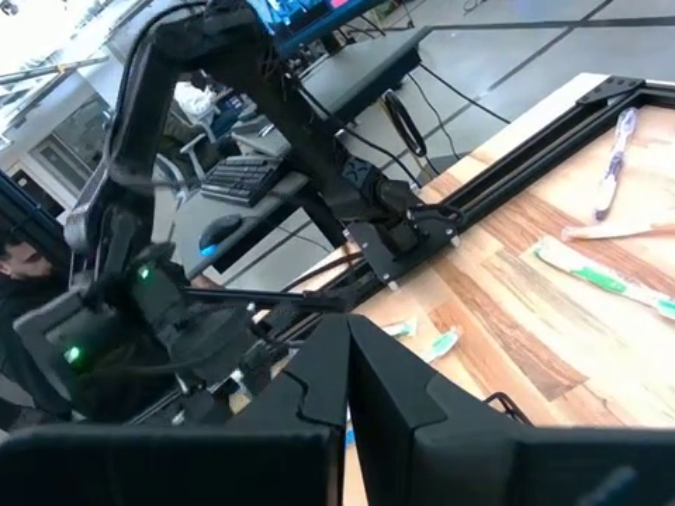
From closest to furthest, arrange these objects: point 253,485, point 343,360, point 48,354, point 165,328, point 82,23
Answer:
point 253,485 → point 343,360 → point 48,354 → point 165,328 → point 82,23

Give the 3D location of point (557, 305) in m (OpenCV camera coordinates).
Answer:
(0.227, 0.055, 0.491)

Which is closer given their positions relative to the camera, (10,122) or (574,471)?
(574,471)

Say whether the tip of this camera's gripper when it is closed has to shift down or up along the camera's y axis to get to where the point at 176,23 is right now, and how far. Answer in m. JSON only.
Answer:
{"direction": "up", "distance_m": 0.234}

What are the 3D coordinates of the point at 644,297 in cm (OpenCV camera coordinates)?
(28.2, 4.1, 44.0)

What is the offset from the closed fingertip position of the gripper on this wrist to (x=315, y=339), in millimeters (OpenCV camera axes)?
(-7, -2, -20)

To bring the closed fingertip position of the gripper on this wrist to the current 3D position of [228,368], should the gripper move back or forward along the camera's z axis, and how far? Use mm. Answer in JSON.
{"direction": "forward", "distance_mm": 287}

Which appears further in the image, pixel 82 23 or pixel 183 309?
pixel 82 23

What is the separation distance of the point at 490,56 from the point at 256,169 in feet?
9.313

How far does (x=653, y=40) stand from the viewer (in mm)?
2363

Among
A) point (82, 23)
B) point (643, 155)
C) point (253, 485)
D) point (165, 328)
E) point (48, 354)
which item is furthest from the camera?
point (82, 23)

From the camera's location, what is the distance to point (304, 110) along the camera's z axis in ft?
1.767

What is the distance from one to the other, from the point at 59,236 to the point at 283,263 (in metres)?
1.719

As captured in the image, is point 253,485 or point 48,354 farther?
point 48,354

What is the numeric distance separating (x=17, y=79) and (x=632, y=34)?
4784 mm

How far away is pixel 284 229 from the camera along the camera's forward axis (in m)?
1.053

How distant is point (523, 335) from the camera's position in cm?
48.8

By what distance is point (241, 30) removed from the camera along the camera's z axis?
0.456 meters

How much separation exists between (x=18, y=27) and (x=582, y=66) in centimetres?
447.6

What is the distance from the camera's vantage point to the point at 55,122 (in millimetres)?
4395

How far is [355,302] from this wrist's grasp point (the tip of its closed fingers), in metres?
0.575

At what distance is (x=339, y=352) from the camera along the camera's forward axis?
0.083 m

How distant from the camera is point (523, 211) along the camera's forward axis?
62.6 cm

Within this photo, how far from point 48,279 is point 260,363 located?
0.954m

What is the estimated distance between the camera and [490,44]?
3551mm

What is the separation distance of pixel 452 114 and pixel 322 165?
8.766 ft

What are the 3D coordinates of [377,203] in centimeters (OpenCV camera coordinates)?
(5.2, -6.6, 61.6)
